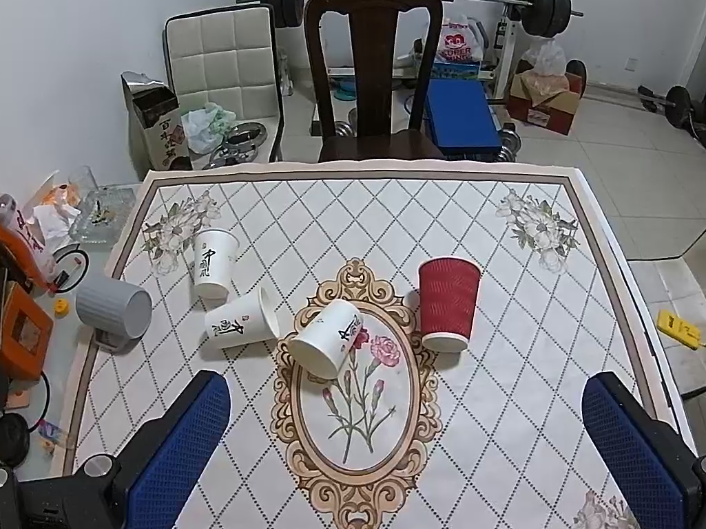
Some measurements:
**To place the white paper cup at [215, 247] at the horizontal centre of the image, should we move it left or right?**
Right.

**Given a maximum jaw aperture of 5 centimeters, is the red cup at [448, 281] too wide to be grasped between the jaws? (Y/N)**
Y.

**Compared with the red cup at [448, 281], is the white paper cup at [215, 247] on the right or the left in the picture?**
Left.

